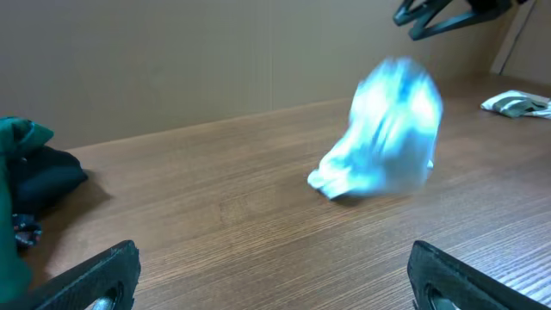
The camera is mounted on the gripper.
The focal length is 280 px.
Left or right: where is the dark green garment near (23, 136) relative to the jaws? To grasp the dark green garment near (23, 136), the jaws have to slide left.
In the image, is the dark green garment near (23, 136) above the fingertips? Yes.
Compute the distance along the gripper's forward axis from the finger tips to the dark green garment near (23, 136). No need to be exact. The axial distance from the jaws to the dark green garment near (23, 136) is 0.25 m.
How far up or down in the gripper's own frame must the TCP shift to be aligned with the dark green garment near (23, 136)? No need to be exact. The TCP, moving up or down in the gripper frame to center on the dark green garment near (23, 136), needs to go 0.06 m down.
